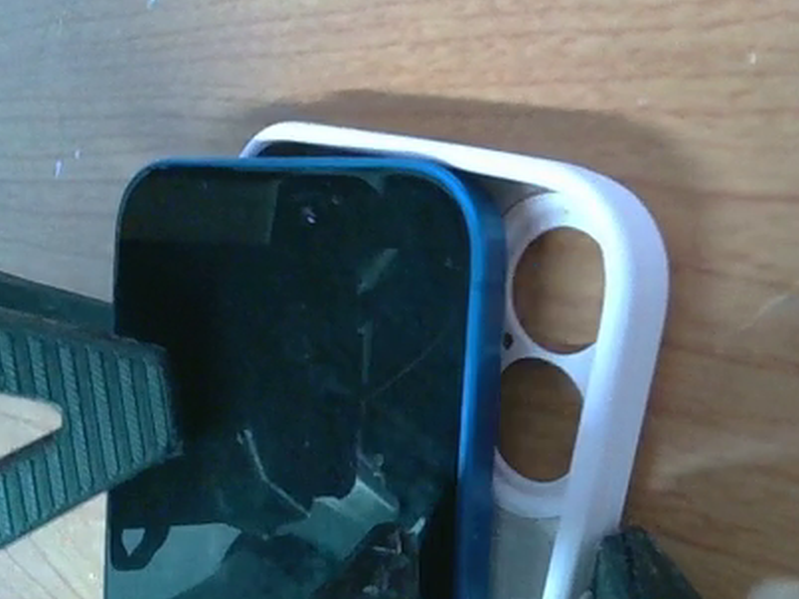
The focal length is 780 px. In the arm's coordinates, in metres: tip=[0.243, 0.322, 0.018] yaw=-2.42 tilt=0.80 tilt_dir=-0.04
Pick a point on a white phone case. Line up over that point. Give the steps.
White phone case: pixel (551, 524)
Spot straight below the gripper: (550, 540)
Offset right in the picture ≈ 0.000 m
Offset up in the picture ≈ 0.001 m
Picture right, in the arm's axes = (cos(yaw), sin(yaw)) = (cos(-2.42), sin(-2.42)) = (-0.751, -0.661)
Picture up, in the arm's axes = (-sin(yaw), cos(yaw)) = (0.661, -0.751)
Move = offset right × picture right + offset up × picture up = 0.000 × (-0.751, -0.661) + 0.001 × (0.661, -0.751) = (0.001, -0.001) m
New position = tip + move = (0.243, 0.322) + (0.001, -0.001) = (0.244, 0.321) m
Distance to move = √(0.001² + (-0.001)²) = 0.001 m
Lined up already (within 0.02 m)? 0.001 < 0.02, so yes
